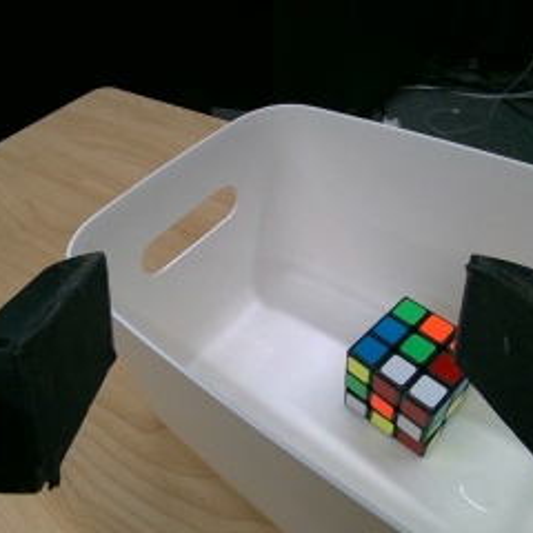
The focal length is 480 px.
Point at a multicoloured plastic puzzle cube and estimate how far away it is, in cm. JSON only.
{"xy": [405, 380], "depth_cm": 25.6}
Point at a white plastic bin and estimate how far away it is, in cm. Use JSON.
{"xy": [371, 203], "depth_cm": 31.1}
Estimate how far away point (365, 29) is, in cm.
160.6
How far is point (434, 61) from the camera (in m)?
2.069
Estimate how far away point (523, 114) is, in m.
1.725
